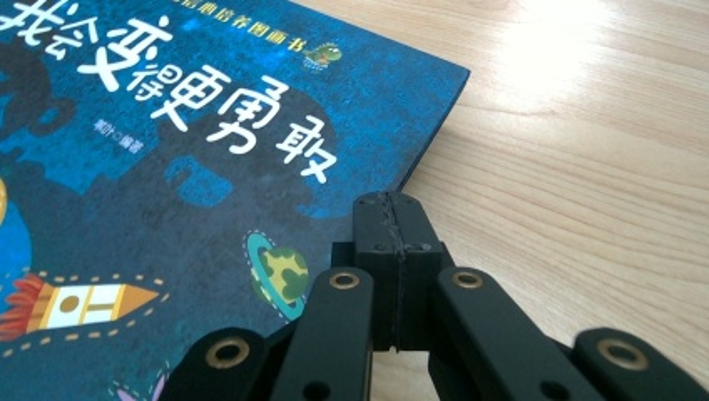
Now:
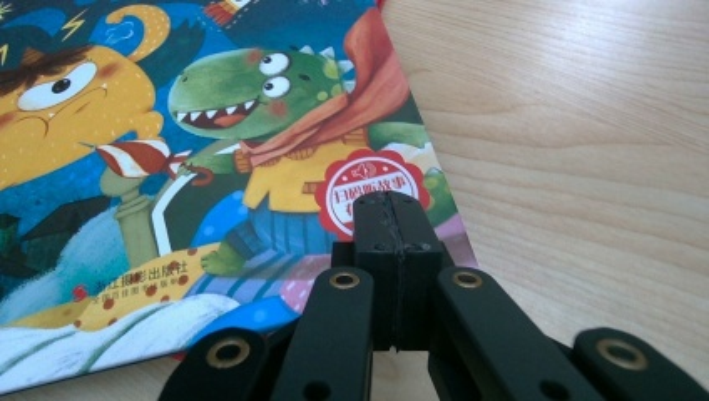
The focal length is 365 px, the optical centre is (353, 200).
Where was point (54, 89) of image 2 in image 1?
out of view
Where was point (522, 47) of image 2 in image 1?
[493, 217]
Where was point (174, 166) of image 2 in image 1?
out of view
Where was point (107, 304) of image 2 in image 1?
out of view
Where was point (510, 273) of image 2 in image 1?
out of view
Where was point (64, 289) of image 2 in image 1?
out of view
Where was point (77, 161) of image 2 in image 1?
out of view
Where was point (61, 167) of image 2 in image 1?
out of view
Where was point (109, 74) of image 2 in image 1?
out of view
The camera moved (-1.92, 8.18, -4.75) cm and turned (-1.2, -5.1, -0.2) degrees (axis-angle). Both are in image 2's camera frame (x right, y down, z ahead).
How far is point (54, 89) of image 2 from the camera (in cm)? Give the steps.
Match in image 1: out of view, so can't triangulate
Depth ≈ 16.1 cm
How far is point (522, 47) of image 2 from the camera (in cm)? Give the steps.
Match in image 1: (493, 217)
Lens distortion: small
Without the rotation = (493, 217) rotated by (1.2, 5.1, 0.2) degrees = (532, 210)
Parallax in y = 210 − 47 = 163 px
Pixels from centre = 210 − 200 = 10 px
Depth = (focal length × move down − pixels from centre × move ahead) ÷ parallax = (365 × 8.18 − 10 × (-4.75)) ÷ 163 = (2985.7 − (-47.5)) ÷ 163 = 3033.2 ÷ 163 = 18.6 cm
